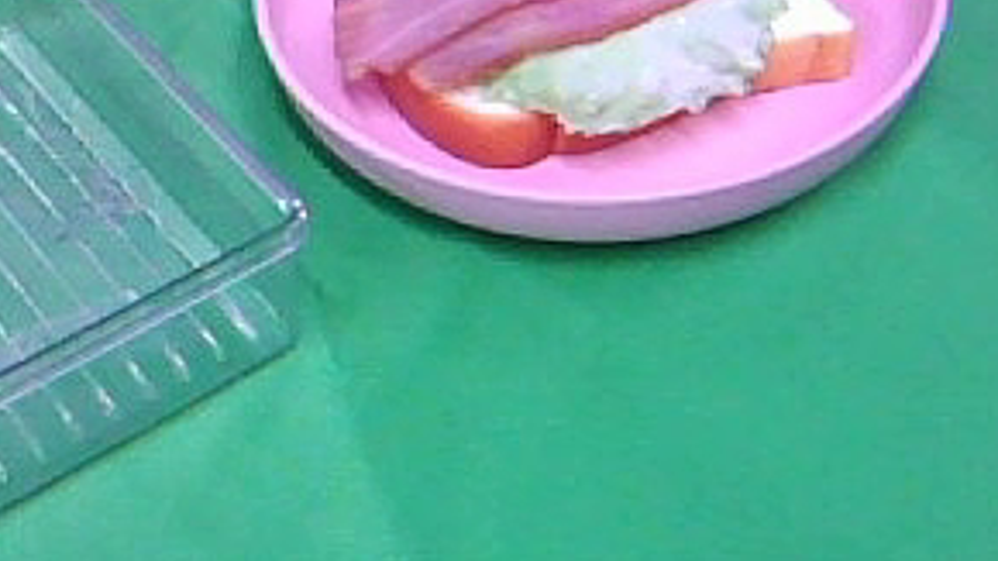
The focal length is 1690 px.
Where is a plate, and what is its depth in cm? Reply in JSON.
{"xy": [714, 166], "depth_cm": 49.9}
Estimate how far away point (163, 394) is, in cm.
44.6
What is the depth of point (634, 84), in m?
0.50
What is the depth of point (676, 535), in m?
0.42
